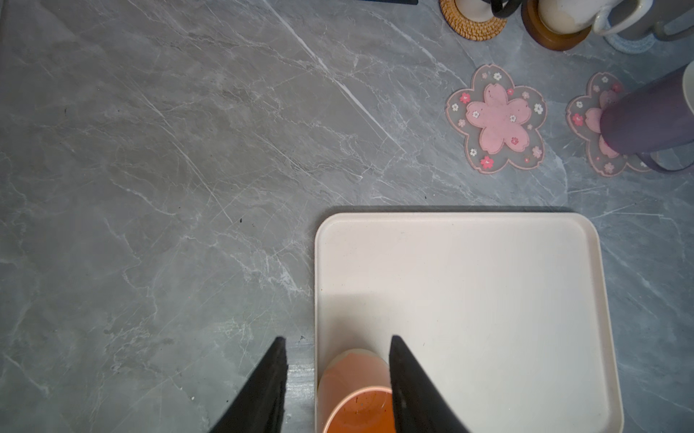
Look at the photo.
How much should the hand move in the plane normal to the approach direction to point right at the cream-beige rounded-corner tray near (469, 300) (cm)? right 17.0 cm and down 14.5 cm
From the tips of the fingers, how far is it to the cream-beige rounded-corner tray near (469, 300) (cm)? around 27.9 cm
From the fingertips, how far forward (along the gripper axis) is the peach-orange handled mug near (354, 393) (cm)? around 5.1 cm
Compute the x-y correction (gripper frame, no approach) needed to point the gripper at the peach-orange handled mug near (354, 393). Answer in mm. right 15 mm and down 120 mm
